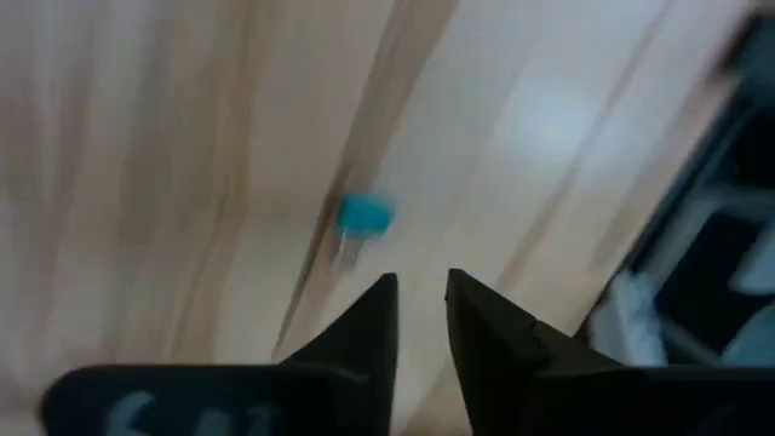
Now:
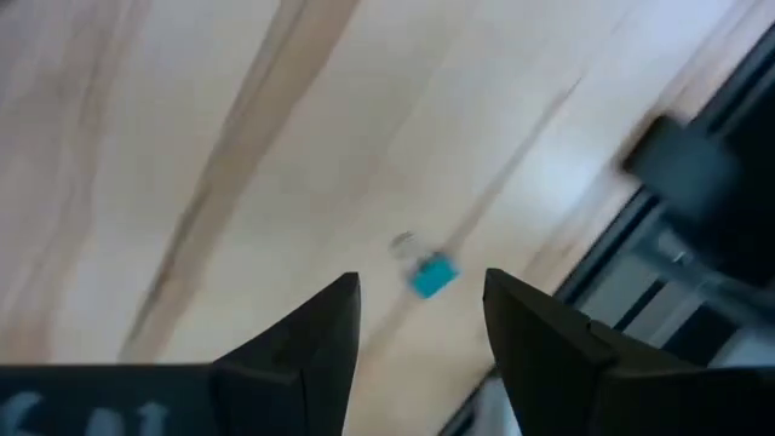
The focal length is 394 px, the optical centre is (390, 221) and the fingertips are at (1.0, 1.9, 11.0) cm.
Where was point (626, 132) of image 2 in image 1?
[721, 39]
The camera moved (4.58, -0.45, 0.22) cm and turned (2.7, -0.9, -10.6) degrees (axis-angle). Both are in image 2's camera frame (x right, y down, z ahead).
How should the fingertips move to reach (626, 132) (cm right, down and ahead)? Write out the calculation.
Match in image 1: (721, 39)
Lens distortion: small
Without the rotation = (721, 39) rotated by (-2.7, 0.9, 10.6) degrees = (752, 122)
Shift in x = 752 - 626 = 126 px
Pixels from centre = 752 - 390 = 362 px
Depth = (focal length * move right - pixels from centre * move ahead) / shift = (394 * 4.58 - 362 * 0.22) / 126 = (1804.52 - 79.64) / 126 = 1724.88 / 126 = 13.7 cm
Right of the camera = (x - centre x) * depth / focal length = (626 - 390) * 13.7 / 394 = 8.2 cm
Down from the camera = (y - centre y) * depth / focal length = (132 - 221) * 13.7 / 394 = -3.1 cm
Offset = (right, down, depth) - fingertips = (8.2, -3.1, 13.7) - (1.0, 1.9, 11.0) = (7.2, -5.0, 2.7) cm
Would the fingertips close on that exact spot? no
